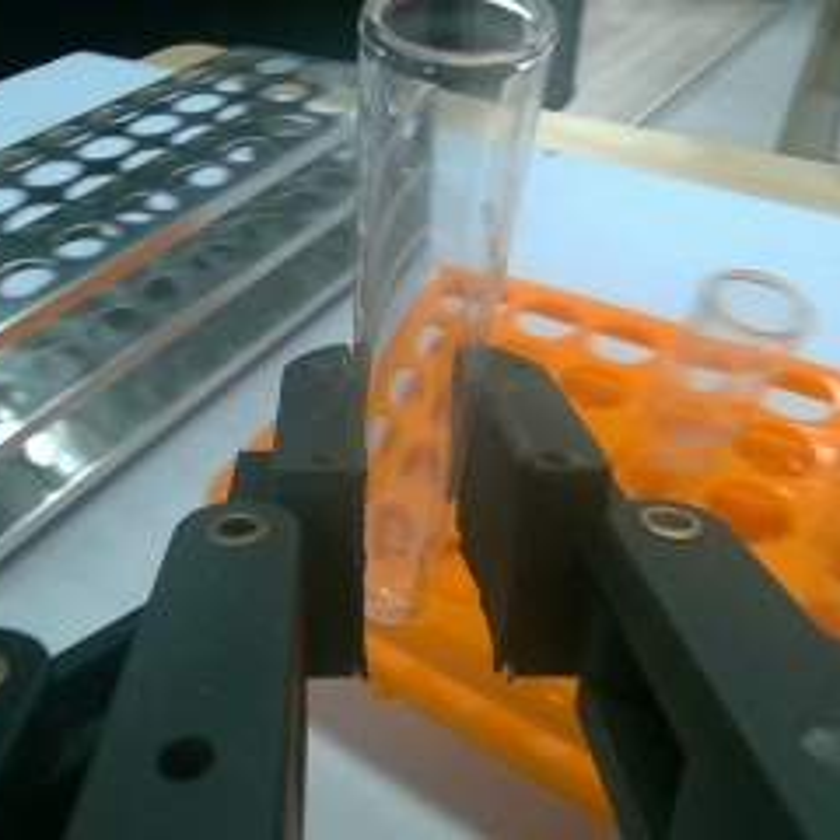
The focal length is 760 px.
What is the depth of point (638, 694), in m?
0.072
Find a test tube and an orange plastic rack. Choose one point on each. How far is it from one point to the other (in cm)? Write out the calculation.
Test tube: at (715, 390), depth ≈ 18.2 cm
Orange plastic rack: at (771, 488), depth ≈ 16.9 cm
Gap across the image ≈ 2.3 cm
Depth gap = 18.2 - 16.9 = 1.3 cm
Straight-line distance = √(gap across the image² + depth gap²) = √(2.3² + 1.3²) = 2.6 cm
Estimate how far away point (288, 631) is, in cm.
6.0
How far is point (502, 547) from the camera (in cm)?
8.3
